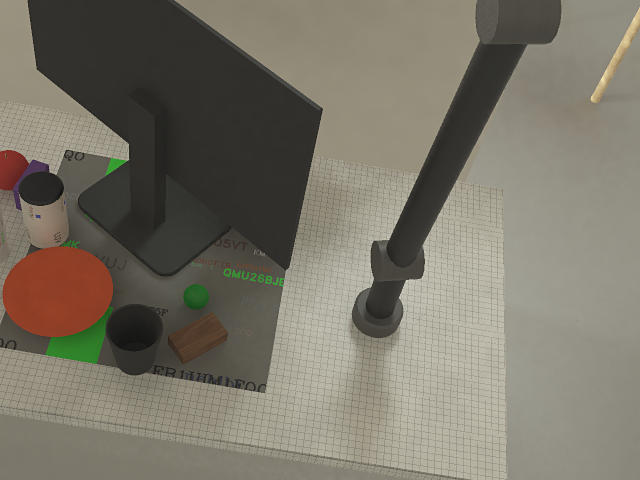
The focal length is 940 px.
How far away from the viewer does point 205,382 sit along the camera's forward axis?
54.84 inches

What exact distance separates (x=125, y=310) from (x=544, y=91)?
77.84 inches

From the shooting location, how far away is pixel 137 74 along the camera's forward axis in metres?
1.33

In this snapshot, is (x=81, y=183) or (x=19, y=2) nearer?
(x=81, y=183)

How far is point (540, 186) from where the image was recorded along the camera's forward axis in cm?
272.3

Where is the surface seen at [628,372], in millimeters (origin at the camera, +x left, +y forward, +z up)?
(-789, 2393, -339)

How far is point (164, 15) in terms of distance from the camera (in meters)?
1.20

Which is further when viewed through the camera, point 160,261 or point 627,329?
point 627,329

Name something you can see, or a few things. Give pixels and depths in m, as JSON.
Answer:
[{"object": "monitor", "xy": [180, 128], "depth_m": 1.336}, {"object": "block", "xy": [197, 338], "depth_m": 1.406}]

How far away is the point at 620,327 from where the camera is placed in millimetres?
2471

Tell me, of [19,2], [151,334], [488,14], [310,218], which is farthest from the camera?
[19,2]

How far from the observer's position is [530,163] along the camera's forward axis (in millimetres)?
2770

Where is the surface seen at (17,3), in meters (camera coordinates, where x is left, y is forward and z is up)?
(0.591, 1.829, 0.462)

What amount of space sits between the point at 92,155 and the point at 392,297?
1.926ft

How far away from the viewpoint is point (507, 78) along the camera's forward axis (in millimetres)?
986

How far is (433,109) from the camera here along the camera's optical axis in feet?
6.37

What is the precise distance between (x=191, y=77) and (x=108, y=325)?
14.61 inches

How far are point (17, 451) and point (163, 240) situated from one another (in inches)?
31.87
